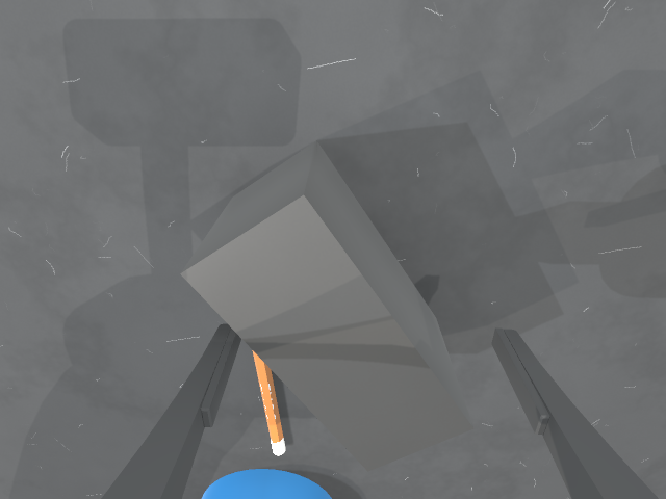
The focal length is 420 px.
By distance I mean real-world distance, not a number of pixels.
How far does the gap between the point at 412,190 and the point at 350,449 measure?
106 millimetres

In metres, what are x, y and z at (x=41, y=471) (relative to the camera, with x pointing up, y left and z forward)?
(-0.143, 0.188, 0.268)

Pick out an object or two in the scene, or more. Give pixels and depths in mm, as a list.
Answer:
- pencil [270,405]: 228 mm

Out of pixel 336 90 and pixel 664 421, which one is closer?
pixel 336 90

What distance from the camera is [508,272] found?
0.196 meters

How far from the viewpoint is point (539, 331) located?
21.1 cm

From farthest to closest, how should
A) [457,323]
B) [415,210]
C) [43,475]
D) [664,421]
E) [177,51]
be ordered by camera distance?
[43,475], [664,421], [457,323], [415,210], [177,51]

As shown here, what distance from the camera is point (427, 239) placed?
0.619ft

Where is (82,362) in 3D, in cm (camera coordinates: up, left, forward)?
(-6.1, 13.6, 22.5)

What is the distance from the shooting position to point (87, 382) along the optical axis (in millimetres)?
232

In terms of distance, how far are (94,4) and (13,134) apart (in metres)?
0.065

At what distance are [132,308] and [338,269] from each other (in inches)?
5.40

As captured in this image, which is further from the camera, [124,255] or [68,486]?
[68,486]

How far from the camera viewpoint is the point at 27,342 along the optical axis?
0.220 meters

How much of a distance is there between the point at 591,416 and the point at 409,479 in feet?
0.377

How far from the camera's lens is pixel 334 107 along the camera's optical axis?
163mm

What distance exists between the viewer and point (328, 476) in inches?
10.45

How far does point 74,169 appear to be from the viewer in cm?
17.7
